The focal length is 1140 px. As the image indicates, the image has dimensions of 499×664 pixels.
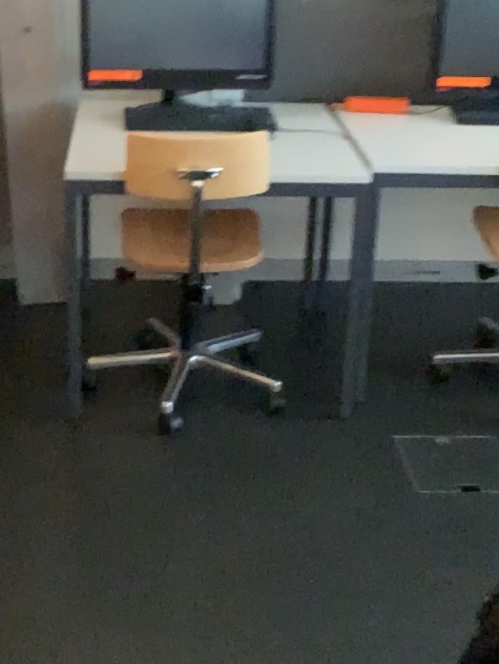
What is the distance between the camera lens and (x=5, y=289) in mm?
4041

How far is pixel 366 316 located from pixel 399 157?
0.81m

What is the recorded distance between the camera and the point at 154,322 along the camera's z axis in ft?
11.7

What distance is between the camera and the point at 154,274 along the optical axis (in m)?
3.22

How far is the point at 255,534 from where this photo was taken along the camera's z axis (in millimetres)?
2738

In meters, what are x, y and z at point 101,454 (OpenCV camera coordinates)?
(-0.39, 0.33, 3.04)

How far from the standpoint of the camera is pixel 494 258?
334 cm

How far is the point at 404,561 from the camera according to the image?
2672mm

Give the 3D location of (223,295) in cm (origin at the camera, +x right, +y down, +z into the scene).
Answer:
(-9, -13, 399)

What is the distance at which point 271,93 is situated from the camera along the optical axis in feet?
11.9

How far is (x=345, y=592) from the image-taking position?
8.36ft

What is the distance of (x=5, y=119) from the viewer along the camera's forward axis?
3.82 metres

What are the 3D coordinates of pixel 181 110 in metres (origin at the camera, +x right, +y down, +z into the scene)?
(-0.18, -0.60, 3.02)
